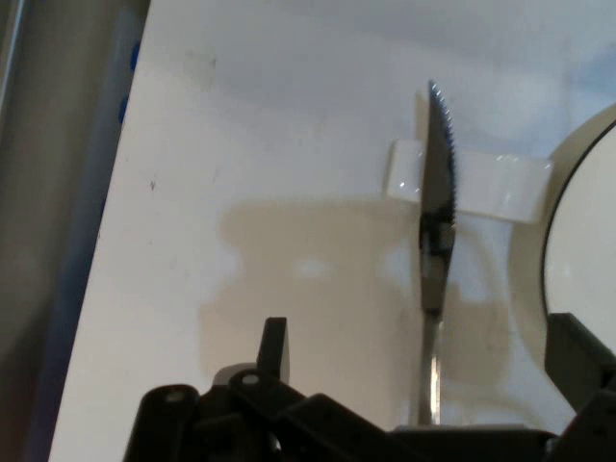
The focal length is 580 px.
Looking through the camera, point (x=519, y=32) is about 292 mm away.
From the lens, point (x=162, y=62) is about 335 mm away.
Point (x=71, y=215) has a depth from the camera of 646 mm.
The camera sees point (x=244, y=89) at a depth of 324 mm.
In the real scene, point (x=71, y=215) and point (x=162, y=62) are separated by 367 mm, point to point.
